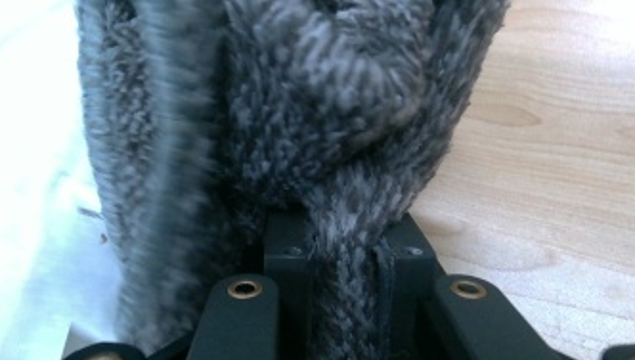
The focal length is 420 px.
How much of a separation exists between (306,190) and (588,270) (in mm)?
124

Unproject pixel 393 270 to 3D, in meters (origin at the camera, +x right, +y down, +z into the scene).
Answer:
(0.014, 0.017, 0.078)

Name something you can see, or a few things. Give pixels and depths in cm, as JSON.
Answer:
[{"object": "grey knitted cloth", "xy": [314, 113], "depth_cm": 8.3}]

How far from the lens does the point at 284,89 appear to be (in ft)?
0.272

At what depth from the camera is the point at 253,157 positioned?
9.0 centimetres

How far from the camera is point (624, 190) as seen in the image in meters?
0.165

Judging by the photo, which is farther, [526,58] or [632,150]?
[526,58]

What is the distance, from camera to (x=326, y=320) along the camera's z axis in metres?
0.083

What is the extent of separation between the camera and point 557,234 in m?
0.163

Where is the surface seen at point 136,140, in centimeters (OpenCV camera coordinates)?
(-4.1, -0.9, 9.3)

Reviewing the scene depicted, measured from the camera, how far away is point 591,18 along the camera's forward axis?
0.203 metres

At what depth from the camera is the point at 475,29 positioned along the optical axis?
0.090m

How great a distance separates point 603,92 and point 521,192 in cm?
5.8

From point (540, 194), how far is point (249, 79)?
0.138 meters

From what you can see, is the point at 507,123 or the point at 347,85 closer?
the point at 347,85

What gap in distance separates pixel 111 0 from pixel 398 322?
0.092 meters

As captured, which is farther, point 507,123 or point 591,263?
point 507,123

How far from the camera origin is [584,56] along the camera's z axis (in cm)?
19.5
